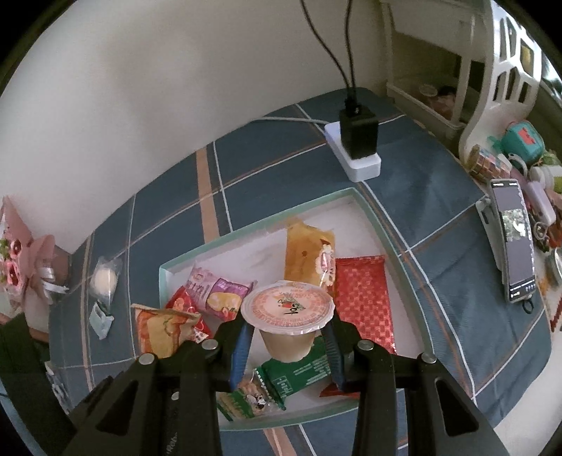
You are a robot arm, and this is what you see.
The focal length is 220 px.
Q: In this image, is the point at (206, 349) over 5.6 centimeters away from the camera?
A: Yep.
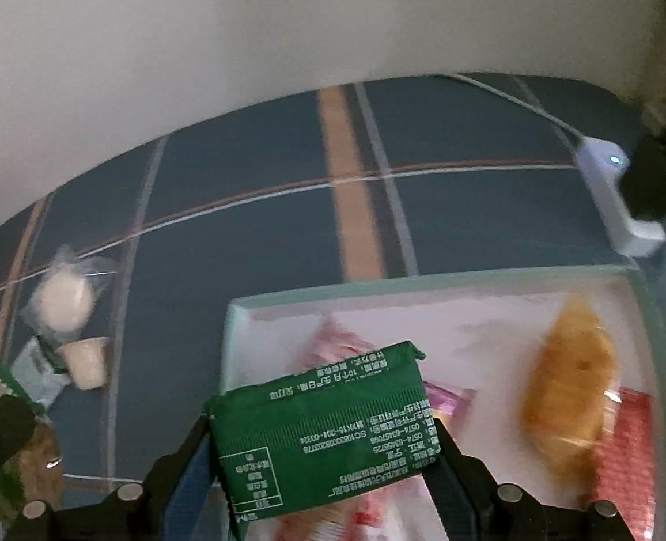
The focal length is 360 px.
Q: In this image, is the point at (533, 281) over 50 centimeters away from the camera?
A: Nope.
